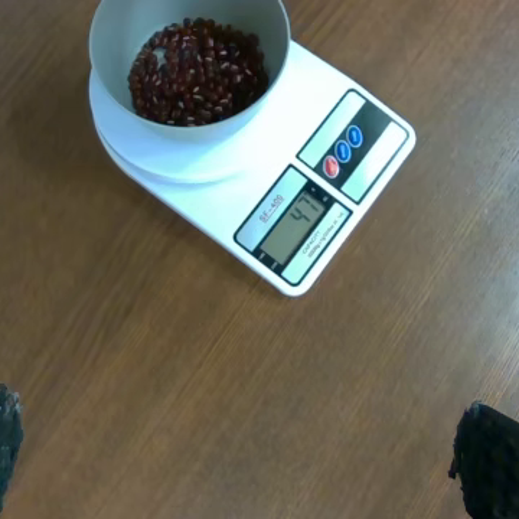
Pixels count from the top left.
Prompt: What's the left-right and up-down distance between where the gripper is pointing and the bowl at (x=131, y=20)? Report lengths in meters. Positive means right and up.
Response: (-0.075, +0.079)

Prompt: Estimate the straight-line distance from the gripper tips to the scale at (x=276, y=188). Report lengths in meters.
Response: 0.245

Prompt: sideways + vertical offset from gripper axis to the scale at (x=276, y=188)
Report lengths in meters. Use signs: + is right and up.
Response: (+0.021, -0.026)

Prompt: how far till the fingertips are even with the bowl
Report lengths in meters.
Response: 0.275

